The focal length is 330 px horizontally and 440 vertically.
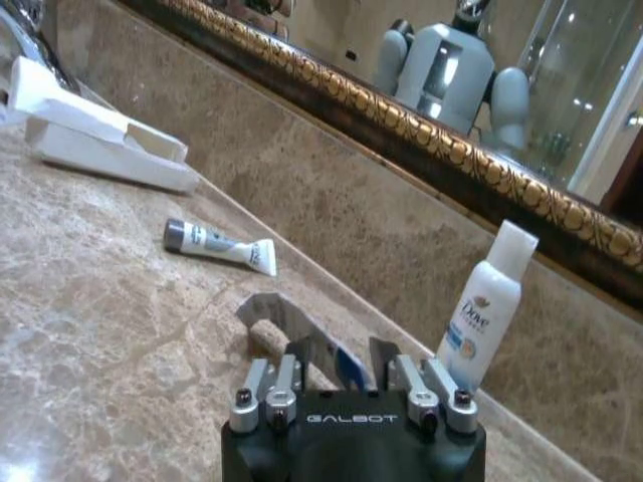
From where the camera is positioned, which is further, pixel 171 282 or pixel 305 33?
pixel 305 33

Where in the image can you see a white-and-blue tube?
[311, 346]

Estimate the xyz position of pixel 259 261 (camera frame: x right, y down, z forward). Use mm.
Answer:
(-65, 11, 342)

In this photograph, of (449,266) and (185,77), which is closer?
(449,266)

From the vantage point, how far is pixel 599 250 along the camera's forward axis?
299 mm

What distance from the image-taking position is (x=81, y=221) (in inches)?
10.87

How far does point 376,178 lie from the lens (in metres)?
0.39

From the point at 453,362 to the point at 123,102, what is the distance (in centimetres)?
58.1

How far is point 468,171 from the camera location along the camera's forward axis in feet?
1.12

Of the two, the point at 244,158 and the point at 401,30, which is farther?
the point at 401,30

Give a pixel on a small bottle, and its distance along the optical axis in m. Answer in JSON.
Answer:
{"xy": [483, 307], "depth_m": 0.252}

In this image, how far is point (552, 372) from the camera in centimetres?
31.9

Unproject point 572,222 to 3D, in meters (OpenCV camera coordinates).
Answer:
(0.236, -0.018, 0.305)

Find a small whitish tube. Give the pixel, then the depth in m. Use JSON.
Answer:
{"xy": [219, 245], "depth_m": 0.318}

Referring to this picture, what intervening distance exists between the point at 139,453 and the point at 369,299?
275 mm

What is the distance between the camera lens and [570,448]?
0.32 meters

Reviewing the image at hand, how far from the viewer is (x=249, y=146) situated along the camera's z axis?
45.3cm

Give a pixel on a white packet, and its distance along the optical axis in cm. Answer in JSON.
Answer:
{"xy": [105, 147], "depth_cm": 34.7}

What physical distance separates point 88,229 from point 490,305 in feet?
1.08

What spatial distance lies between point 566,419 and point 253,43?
48.2cm

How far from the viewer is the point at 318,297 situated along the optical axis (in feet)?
1.15
